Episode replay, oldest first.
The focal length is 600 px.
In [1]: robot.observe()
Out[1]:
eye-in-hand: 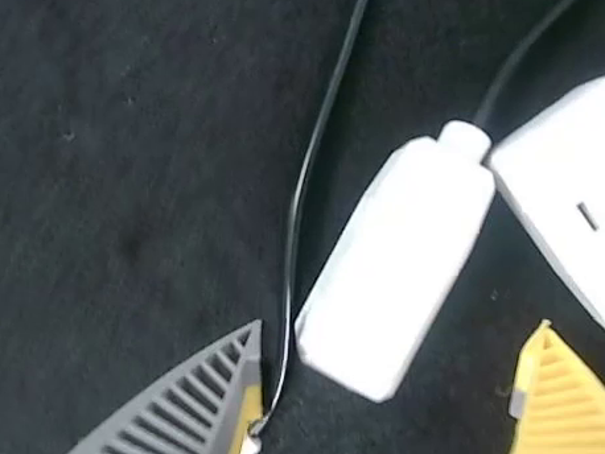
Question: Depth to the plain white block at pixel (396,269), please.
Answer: 0.114 m

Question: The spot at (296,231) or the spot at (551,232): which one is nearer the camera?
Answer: the spot at (551,232)

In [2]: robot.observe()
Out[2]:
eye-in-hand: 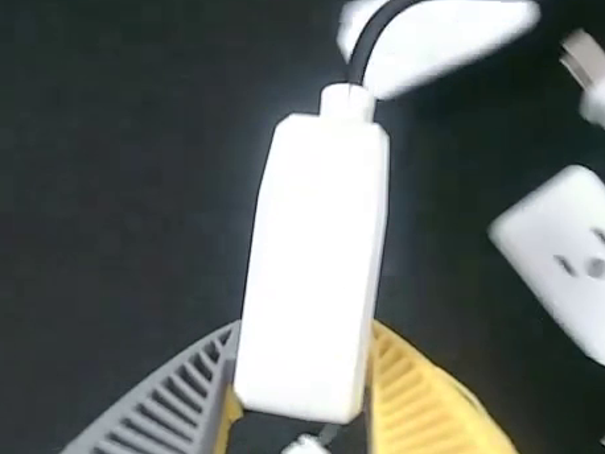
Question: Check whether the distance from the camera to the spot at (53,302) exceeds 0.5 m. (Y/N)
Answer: N

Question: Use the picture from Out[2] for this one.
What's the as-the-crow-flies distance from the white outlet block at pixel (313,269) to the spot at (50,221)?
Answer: 0.151 m

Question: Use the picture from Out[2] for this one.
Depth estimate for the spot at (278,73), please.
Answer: 0.207 m

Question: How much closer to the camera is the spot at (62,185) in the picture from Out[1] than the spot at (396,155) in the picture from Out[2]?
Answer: 0.048 m

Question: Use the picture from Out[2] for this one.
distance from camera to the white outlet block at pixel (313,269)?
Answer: 0.107 m

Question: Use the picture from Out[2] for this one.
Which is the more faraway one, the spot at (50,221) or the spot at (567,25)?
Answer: the spot at (50,221)

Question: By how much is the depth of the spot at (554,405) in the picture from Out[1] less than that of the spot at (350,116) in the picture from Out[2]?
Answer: 0.023 m

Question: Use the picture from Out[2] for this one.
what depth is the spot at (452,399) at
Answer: 0.099 m

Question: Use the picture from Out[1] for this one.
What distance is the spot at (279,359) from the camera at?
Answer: 0.148 m

